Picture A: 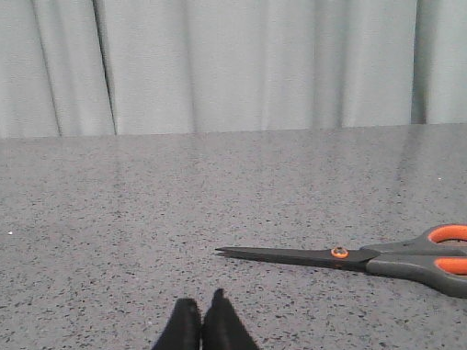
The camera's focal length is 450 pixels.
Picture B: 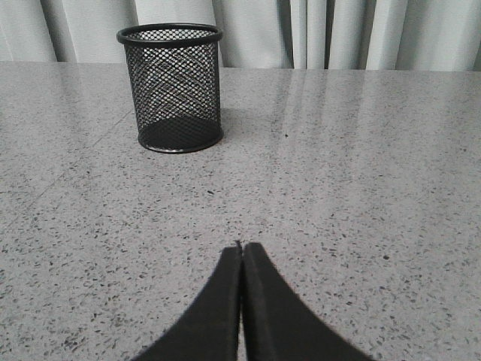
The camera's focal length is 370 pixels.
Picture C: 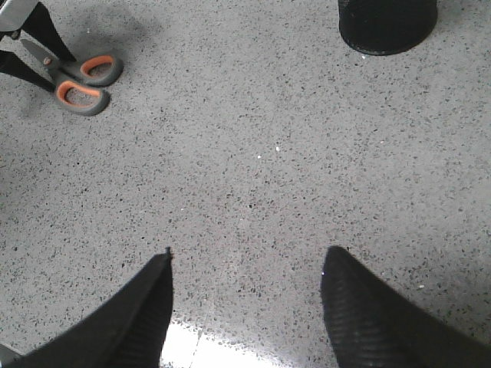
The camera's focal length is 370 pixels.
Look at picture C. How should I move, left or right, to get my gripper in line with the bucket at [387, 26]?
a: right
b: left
a

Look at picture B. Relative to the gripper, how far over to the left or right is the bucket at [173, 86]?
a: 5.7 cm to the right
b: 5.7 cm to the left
b

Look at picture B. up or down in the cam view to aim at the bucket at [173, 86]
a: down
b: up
b

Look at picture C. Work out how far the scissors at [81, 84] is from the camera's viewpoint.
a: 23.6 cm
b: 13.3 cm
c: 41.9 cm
c

